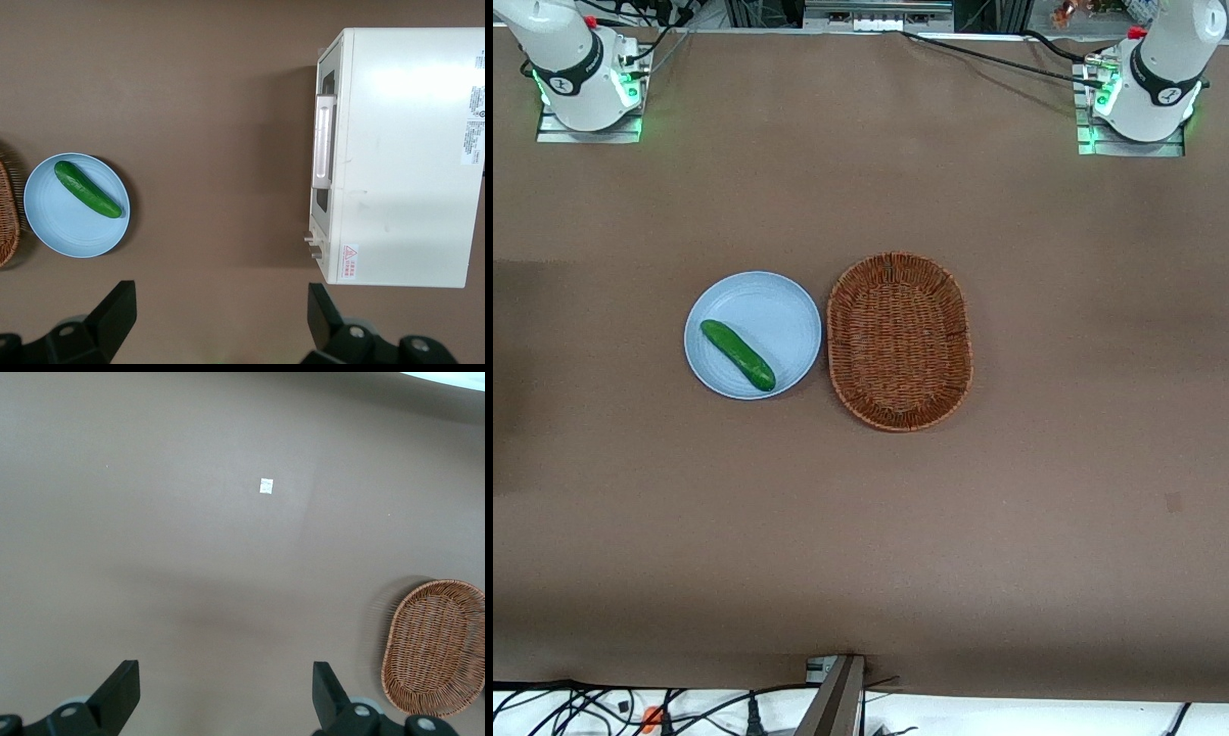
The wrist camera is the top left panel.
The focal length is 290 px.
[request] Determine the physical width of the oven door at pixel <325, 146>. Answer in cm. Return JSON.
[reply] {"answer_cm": 2.8}
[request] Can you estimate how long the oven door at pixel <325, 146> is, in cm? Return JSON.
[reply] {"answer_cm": 28.9}
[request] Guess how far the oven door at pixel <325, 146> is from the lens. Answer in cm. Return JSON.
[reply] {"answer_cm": 41.6}
